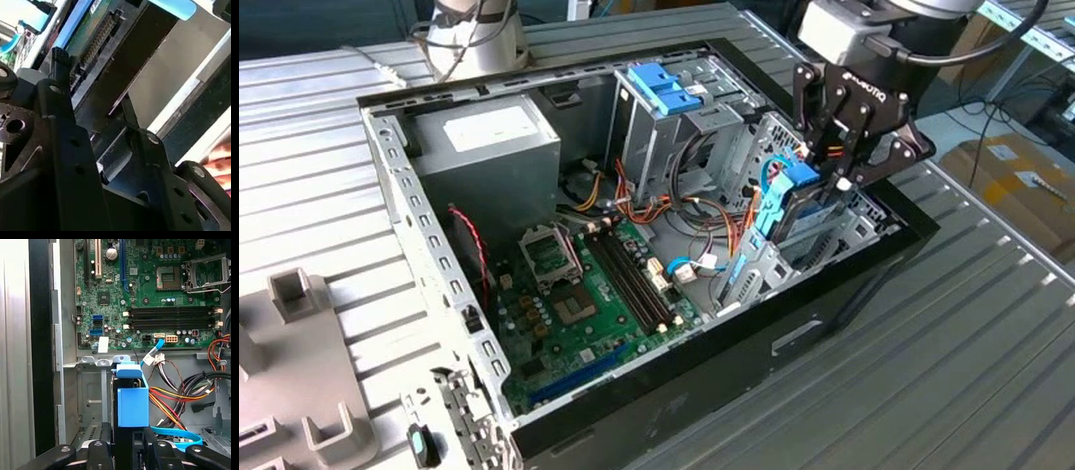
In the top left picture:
What's the spatial distance between the spot at pixel x=93, y=128 and the disk at x=100, y=17 (cm)? Just the number. -> 4.8
Between the spot at pixel x=17, y=117 and the disk at x=100, y=17, which is nearer the lens? -> spot at pixel x=17, y=117
Is the spot at pixel x=214, y=107 more remote from the camera than the spot at pixel x=25, y=148? Reply YES or NO. -> YES
Is the separation between the spot at pixel x=164, y=21 and the camera under 6 cm? Reply YES or NO. -> NO
The spot at pixel x=130, y=186 is how far from the camera (cm)? Just the number. -> 11.5
How far away does the spot at pixel x=57, y=90 sit from the point where this was shot (cm)? Just the number. -> 12.2
